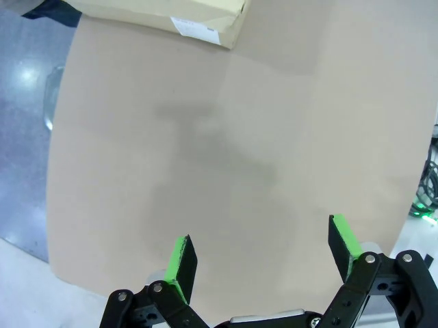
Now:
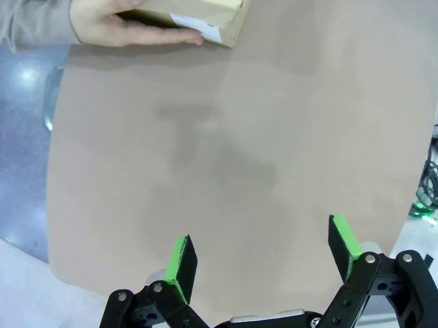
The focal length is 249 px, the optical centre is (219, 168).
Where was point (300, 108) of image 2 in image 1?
[299, 107]
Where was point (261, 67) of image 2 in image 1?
[261, 67]
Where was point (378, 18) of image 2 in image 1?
[378, 17]
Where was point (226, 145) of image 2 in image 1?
[225, 145]
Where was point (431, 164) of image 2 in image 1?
[431, 164]
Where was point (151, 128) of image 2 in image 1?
[151, 127]
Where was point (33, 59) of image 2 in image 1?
[33, 59]
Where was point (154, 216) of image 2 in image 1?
[153, 215]
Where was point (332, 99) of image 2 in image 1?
[332, 98]
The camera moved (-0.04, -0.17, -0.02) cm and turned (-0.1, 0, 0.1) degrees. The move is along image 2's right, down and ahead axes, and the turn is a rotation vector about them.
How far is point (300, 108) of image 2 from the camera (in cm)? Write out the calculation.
In image 1: (299, 107)
Lens distortion: too large to triangulate
Depth ≈ 31.2 cm
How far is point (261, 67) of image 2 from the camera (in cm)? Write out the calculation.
In image 1: (261, 67)
Lens distortion: too large to triangulate
Depth ≈ 30.0 cm
